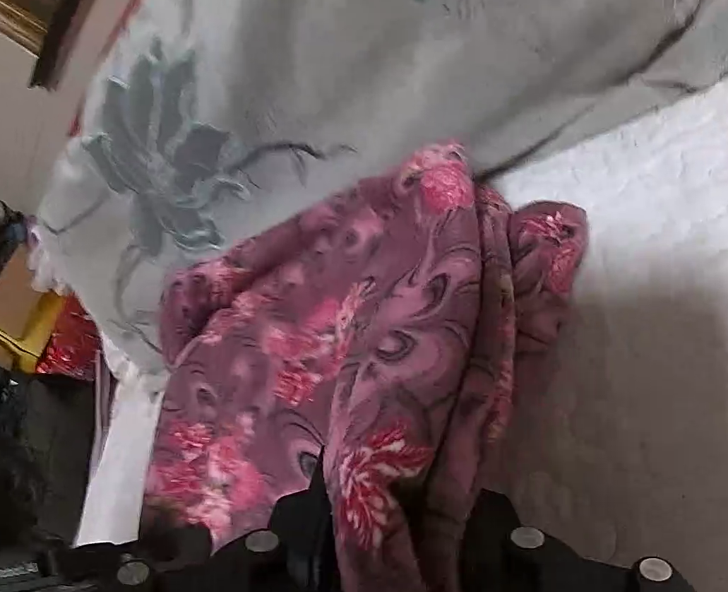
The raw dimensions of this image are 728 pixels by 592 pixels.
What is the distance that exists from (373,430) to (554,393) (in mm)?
76

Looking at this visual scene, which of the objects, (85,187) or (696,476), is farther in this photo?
(85,187)

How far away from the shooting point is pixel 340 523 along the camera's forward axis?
0.078 meters

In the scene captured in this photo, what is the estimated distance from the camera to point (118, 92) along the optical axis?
0.263 metres

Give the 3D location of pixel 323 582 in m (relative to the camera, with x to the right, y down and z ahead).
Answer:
(-0.009, 0.054, 0.070)

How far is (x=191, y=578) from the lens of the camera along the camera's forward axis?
0.211 ft

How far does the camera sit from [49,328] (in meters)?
0.902

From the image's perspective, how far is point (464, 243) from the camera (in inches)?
4.77

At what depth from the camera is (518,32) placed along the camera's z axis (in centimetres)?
16.4

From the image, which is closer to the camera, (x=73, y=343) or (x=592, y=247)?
(x=592, y=247)

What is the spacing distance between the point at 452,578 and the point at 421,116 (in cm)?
19.8

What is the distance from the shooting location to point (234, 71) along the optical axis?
216mm

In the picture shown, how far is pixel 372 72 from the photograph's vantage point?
19.7cm

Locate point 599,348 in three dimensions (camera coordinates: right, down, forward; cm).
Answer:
(7.8, 1.6, 12.8)

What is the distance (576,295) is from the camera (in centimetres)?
14.6

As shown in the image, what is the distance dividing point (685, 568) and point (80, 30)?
0.903 metres

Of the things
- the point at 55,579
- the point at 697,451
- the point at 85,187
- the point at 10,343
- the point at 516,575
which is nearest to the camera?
the point at 516,575

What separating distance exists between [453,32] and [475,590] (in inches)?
8.25

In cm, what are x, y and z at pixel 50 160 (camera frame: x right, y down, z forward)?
(-70.1, -32.4, 75.5)

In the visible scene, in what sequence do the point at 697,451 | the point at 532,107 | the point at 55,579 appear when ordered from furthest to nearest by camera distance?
the point at 532,107 > the point at 55,579 > the point at 697,451

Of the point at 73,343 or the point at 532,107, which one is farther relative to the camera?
the point at 73,343

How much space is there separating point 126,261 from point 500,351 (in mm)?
347

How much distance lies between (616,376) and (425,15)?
17.4 cm
